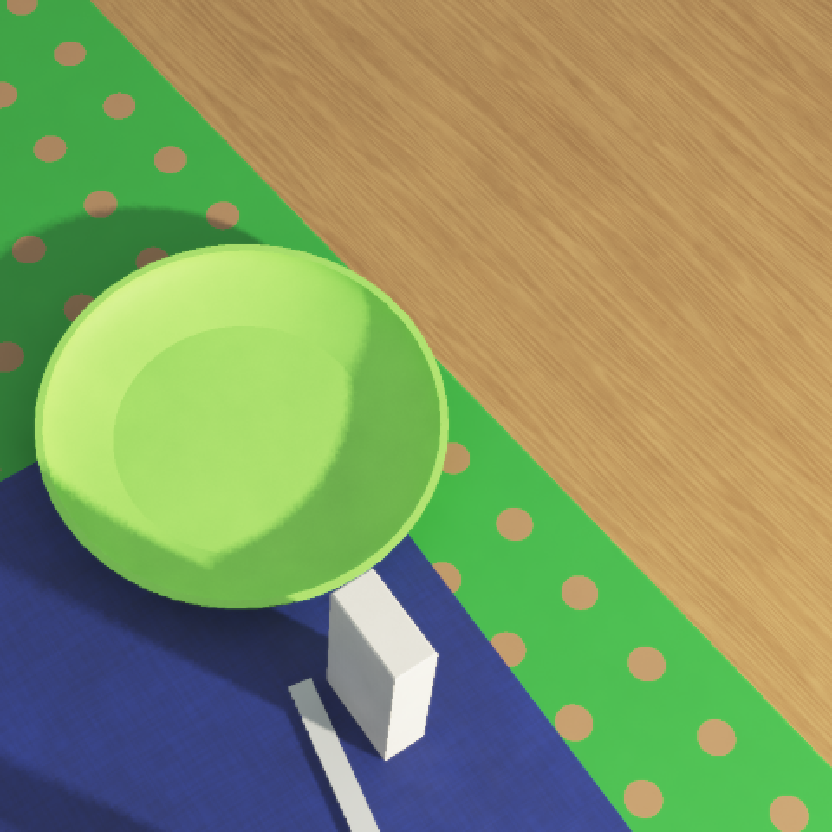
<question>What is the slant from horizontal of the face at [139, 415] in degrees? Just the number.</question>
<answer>0</answer>
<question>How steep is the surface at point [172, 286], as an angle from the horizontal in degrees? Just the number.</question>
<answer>34</answer>
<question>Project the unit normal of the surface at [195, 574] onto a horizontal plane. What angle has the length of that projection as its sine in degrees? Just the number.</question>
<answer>24</answer>
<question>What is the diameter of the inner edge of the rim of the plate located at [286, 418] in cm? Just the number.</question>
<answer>17.2</answer>
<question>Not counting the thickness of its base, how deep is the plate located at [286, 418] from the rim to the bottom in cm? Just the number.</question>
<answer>1.8</answer>
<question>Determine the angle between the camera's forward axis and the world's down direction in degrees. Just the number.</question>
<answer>29</answer>
